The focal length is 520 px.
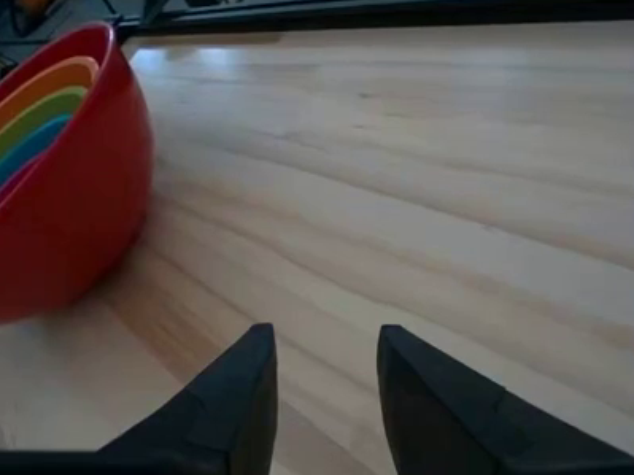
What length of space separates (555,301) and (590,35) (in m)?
0.16

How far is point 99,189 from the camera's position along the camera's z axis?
305mm

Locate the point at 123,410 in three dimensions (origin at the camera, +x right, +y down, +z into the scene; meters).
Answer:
(-0.111, 0.099, 0.281)

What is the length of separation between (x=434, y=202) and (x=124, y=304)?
214mm

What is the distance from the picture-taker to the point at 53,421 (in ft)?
1.00

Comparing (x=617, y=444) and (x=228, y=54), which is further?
(x=228, y=54)

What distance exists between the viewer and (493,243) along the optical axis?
0.23 metres

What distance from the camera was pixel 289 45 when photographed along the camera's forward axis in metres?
0.44

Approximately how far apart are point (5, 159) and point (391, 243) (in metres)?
0.34

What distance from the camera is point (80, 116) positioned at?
0.925ft

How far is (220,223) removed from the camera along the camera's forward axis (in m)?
0.34

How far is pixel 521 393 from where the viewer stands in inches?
7.37

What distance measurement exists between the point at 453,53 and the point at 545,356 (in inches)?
8.04

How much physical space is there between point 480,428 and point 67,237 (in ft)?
0.96

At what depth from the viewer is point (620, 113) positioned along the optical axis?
238 mm

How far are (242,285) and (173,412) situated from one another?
0.23 meters

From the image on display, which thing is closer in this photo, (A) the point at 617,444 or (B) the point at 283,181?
(A) the point at 617,444

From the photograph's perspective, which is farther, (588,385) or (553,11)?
(553,11)

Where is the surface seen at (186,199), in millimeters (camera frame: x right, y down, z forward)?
(-98, -28, 379)

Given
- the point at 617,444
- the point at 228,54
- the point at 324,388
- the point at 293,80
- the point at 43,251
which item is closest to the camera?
the point at 617,444

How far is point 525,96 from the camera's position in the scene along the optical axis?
0.27 m

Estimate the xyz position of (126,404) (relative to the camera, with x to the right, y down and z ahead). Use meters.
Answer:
(-0.109, 0.095, 0.282)

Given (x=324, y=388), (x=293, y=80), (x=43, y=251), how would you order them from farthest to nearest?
1. (x=293, y=80)
2. (x=43, y=251)
3. (x=324, y=388)
